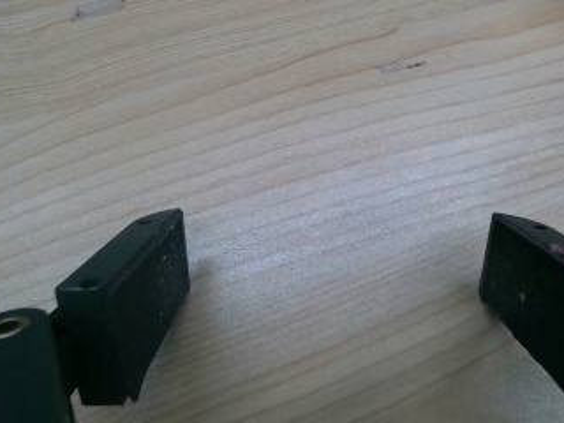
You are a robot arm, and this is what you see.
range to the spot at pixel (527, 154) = 12.2 centimeters.
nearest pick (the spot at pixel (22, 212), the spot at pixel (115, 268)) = The spot at pixel (115, 268).
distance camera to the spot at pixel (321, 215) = 11.4 centimeters.
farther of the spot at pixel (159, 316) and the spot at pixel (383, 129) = The spot at pixel (383, 129).
